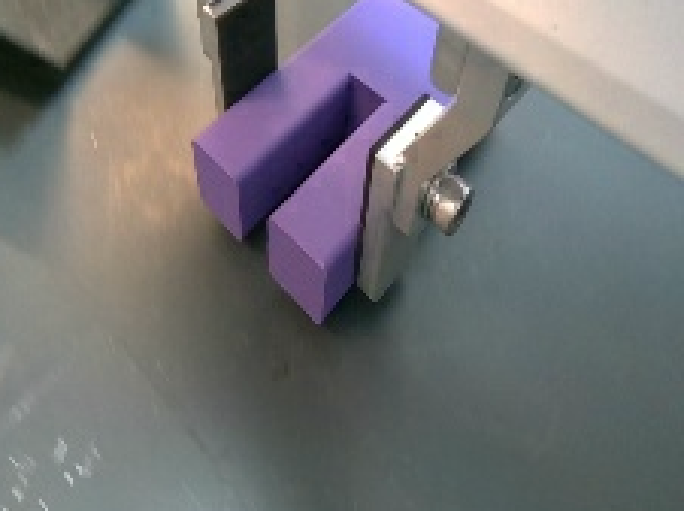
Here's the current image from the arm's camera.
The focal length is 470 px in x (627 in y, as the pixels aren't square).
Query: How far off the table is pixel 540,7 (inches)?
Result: 3.3
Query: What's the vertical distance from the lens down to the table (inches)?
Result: 4.7
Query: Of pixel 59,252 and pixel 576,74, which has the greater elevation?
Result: pixel 576,74
